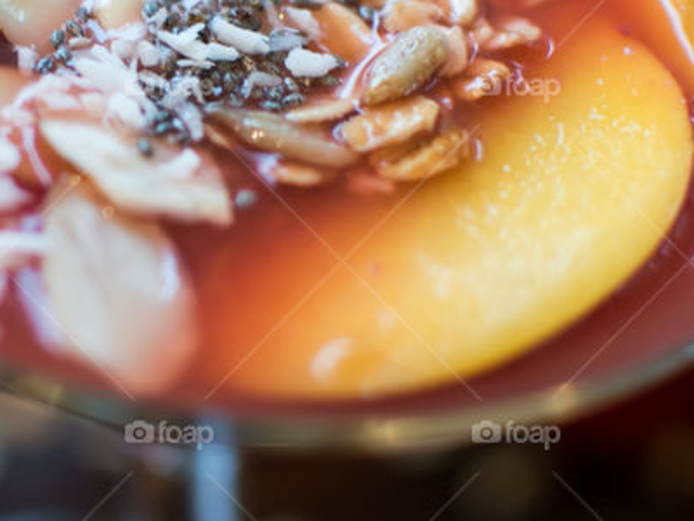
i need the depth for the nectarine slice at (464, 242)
7.4 in
